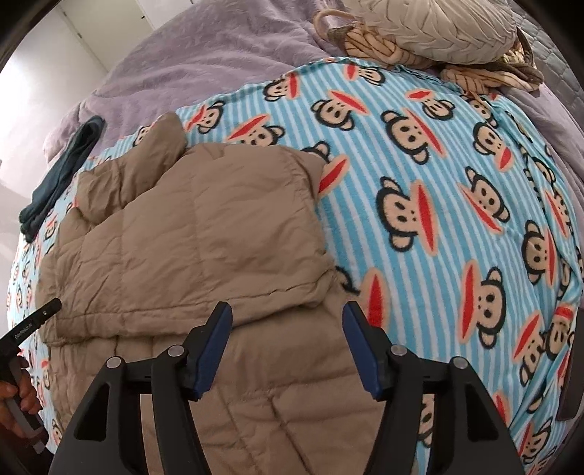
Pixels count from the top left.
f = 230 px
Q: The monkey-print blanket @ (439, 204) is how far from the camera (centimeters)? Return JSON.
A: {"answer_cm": 20.1}
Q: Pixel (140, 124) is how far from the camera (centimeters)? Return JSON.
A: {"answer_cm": 37.8}
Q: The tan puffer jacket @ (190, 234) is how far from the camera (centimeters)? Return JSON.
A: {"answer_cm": 18.2}
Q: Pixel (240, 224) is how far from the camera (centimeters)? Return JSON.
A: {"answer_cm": 18.5}
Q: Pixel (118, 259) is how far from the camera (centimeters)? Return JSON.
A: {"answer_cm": 18.4}
